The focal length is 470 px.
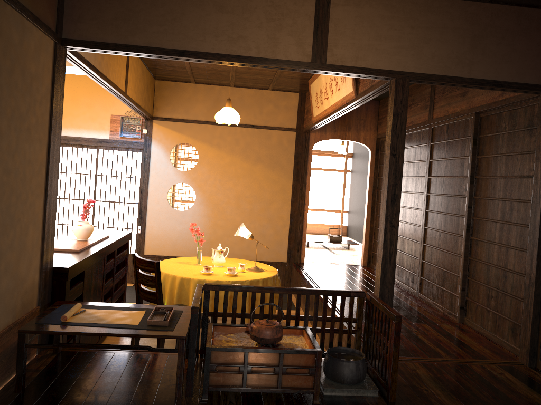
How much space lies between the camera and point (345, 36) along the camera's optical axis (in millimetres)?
3233

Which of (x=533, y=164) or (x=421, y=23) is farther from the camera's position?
(x=533, y=164)

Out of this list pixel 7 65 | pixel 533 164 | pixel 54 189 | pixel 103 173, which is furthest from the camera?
pixel 103 173

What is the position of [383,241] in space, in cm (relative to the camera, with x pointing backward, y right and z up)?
(-328, 79, -37)

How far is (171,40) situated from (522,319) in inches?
128

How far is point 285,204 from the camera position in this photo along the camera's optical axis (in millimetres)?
7141

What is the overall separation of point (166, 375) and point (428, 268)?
3385mm

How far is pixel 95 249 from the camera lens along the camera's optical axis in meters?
3.98

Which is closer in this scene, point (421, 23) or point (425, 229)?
point (421, 23)

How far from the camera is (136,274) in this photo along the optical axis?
13.2 ft

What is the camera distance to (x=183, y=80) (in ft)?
22.6

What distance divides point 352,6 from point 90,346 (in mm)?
2707

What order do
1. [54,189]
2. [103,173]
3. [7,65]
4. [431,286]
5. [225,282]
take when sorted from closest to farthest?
[7,65]
[54,189]
[225,282]
[431,286]
[103,173]

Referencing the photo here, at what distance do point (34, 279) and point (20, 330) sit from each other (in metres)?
0.49

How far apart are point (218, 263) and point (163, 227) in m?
2.22

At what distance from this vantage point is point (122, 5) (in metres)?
3.08

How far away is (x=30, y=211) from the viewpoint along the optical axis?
9.13 ft

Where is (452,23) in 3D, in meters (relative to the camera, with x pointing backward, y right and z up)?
(-3.31, 1.29, 1.17)

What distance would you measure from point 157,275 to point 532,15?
341 cm

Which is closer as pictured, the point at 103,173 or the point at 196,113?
the point at 196,113

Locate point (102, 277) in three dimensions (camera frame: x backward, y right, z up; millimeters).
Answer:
(-4225, -1513, -802)

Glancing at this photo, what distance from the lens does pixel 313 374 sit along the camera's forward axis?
2586 millimetres

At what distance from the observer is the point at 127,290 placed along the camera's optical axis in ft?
21.3
